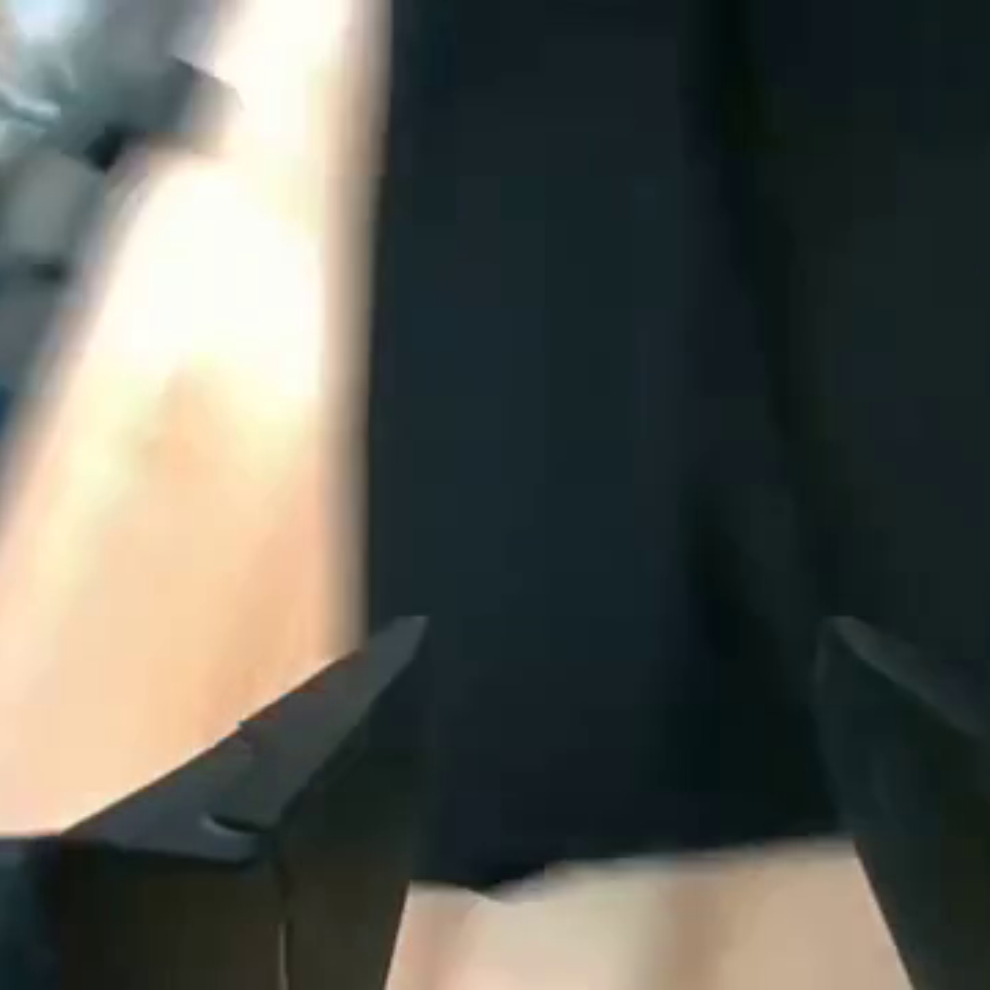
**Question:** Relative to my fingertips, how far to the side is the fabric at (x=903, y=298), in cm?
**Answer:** Right: 6 centimetres

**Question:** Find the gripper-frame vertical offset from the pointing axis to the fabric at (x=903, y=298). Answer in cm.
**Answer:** Up: 3 centimetres

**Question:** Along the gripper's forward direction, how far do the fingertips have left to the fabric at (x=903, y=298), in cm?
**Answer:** Approx. 8 centimetres

